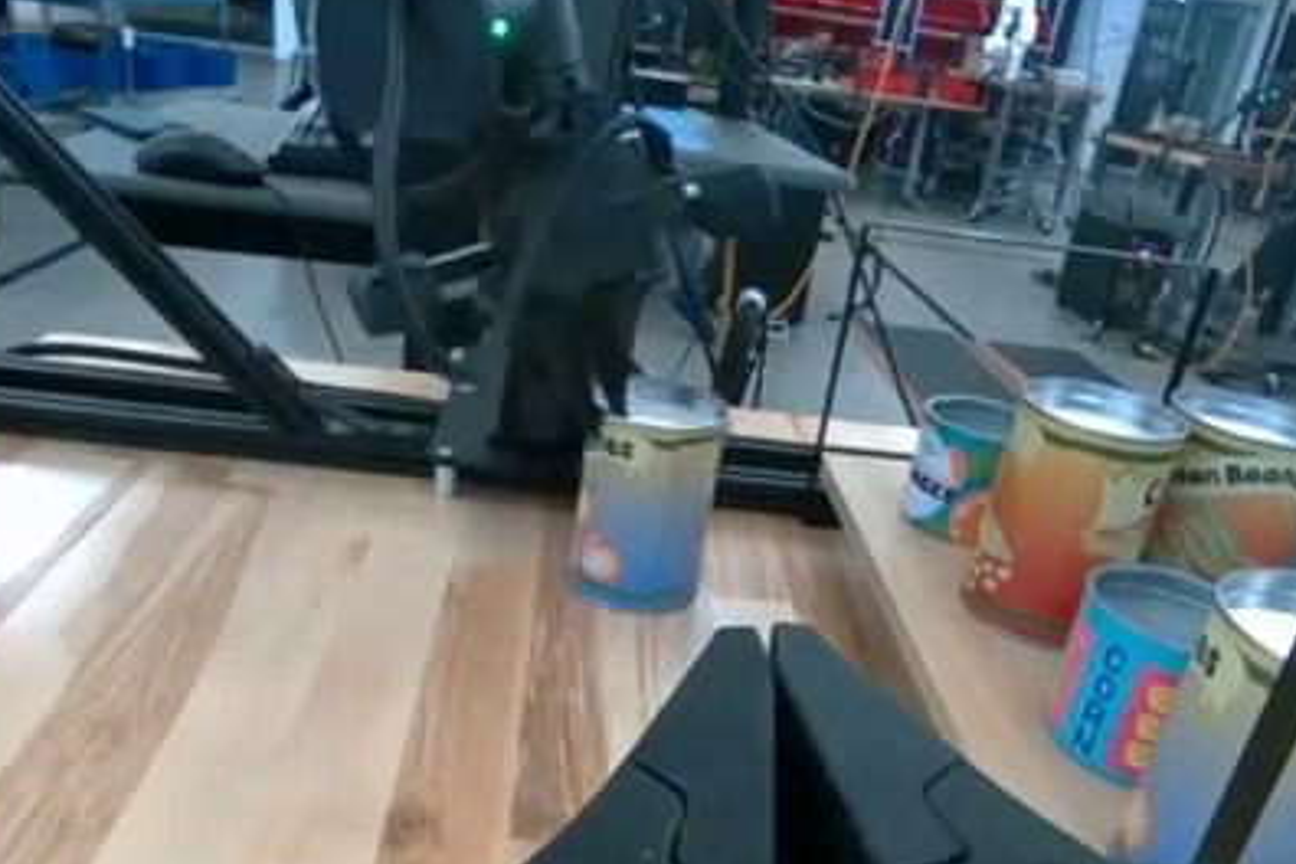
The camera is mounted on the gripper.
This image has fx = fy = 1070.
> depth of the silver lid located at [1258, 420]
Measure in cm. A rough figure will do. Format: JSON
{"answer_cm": 45}
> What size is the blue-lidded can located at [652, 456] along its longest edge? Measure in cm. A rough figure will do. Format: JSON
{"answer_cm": 11}
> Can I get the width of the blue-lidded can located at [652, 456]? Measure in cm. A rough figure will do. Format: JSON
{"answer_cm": 6}
